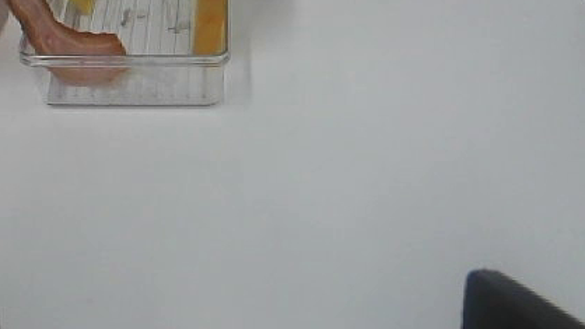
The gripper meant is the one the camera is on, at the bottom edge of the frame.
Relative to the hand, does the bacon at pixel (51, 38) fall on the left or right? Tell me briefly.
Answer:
From what I can see, left.
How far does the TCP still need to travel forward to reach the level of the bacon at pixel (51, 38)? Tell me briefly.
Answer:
349 millimeters or so.
